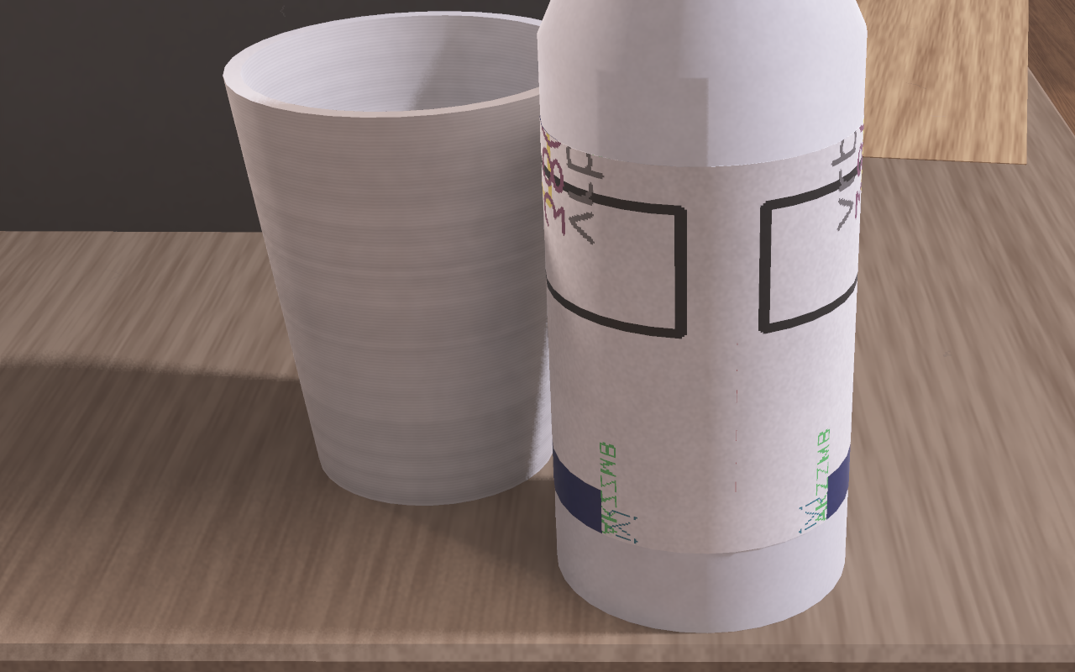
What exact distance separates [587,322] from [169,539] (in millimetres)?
95

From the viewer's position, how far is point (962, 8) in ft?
2.04

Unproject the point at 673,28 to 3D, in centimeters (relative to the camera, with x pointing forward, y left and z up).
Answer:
(24.6, -1.9, 4.3)

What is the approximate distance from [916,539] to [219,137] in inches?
8.49

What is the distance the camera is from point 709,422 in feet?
0.88

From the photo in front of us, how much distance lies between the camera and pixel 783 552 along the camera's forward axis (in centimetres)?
28.1

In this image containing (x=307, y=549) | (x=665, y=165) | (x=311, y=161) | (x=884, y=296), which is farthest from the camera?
(x=884, y=296)

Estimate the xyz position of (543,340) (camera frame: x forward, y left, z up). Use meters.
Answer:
(0.319, -0.001, -0.001)

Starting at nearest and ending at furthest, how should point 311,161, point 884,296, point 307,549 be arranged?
1. point 311,161
2. point 307,549
3. point 884,296

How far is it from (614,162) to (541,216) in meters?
0.05

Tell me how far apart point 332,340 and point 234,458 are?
1.82 inches

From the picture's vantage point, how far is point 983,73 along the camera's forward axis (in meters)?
0.55

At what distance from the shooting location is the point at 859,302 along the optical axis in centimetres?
39.8

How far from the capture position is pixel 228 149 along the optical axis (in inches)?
17.45

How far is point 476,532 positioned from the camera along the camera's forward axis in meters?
0.32

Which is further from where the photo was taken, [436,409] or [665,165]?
[436,409]

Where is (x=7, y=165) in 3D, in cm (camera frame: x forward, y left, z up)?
(45.1, 13.5, 4.4)

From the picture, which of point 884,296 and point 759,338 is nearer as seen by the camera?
point 759,338

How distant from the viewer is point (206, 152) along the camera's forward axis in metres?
0.44

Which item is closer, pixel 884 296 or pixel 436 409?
pixel 436 409

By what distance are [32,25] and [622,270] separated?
231mm

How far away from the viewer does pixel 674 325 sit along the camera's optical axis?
262mm

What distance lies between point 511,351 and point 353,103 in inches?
2.48
